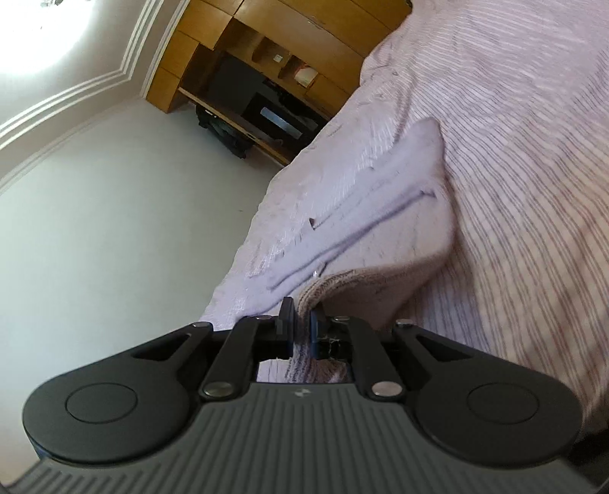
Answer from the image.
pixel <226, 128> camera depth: 122.2 inches
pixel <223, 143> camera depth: 128.2 inches
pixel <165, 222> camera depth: 95.7 inches
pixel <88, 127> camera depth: 92.6 inches
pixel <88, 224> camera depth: 75.9 inches
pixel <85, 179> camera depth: 82.2 inches
